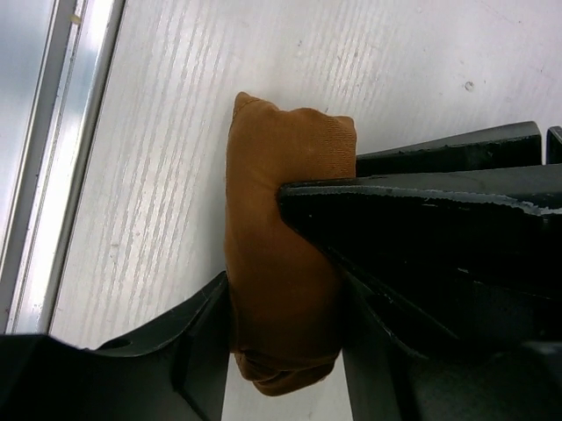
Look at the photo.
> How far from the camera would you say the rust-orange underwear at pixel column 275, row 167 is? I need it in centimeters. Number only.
11.1
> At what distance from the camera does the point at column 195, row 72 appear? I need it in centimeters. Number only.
13.5
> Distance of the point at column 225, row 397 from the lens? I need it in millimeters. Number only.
104
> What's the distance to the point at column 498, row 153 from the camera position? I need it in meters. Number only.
0.109
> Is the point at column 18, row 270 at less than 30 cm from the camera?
yes
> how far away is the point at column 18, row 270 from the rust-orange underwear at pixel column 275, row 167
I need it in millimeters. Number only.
112
